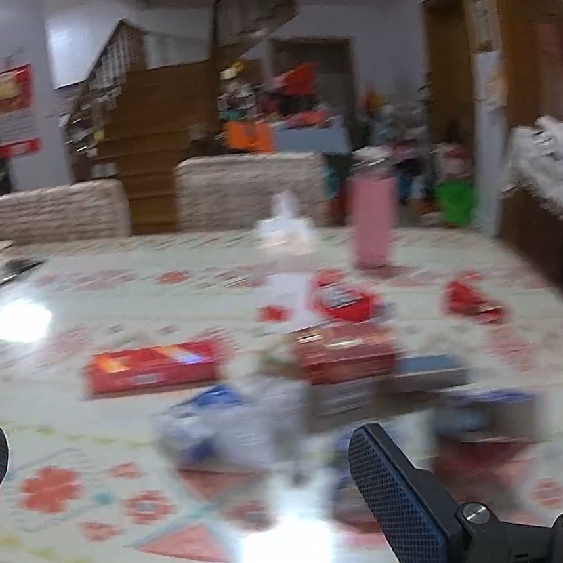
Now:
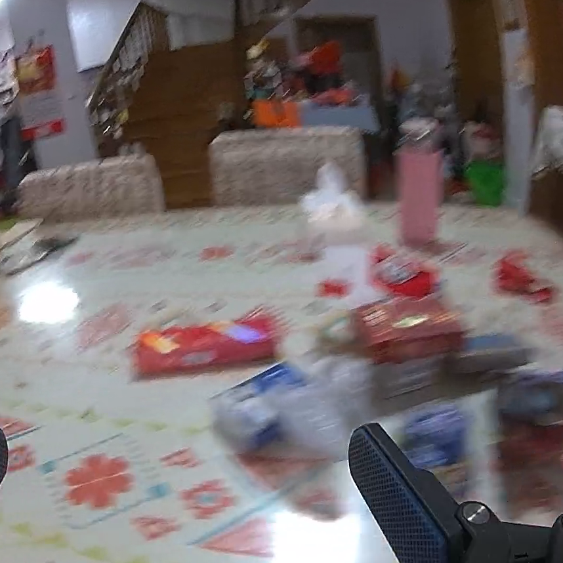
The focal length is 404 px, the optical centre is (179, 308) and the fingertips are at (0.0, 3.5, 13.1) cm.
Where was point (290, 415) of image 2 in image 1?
[223, 432]
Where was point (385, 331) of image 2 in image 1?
[319, 354]
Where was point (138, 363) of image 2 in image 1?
[91, 383]
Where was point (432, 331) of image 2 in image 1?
[364, 353]
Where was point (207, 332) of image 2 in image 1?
[155, 354]
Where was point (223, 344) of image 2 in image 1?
[169, 366]
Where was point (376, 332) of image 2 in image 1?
[311, 355]
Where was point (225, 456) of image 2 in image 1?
[165, 469]
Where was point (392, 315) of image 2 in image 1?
[327, 338]
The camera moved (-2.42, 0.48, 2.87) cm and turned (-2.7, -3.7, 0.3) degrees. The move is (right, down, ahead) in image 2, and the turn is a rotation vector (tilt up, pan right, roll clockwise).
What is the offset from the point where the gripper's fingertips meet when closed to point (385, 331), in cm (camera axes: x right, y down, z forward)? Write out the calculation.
Match in image 1: (319, 354)
Lens distortion: too large to triangulate
Depth by eye ≈ 29.0 cm
Right of the camera ≈ 16.3 cm
Down from the camera ≈ 1.8 cm
From the fingertips = (right, down, depth) - fingertips = (16.3, 1.8, 29.0) - (0.0, 3.5, 13.1) = (16.3, -1.7, 15.9) cm
Is that point where the fingertips would close? no
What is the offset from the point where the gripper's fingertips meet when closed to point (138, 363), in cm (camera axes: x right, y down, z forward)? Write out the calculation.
Match in image 1: (91, 383)
Lens distortion: too large to triangulate
Depth by eye ≈ 38.6 cm
Right of the camera = (x - centre x) · depth / focal length = (138 - 179) · 38.6 / 404 = -3.9 cm
Down from the camera = (y - centre y) · depth / focal length = (363 - 308) · 38.6 / 404 = 5.3 cm
From the fingertips = (right, down, depth) - fingertips = (-3.9, 5.3, 38.6) - (0.0, 3.5, 13.1) = (-3.9, 1.8, 25.5) cm
Is that point where the fingertips would close? no
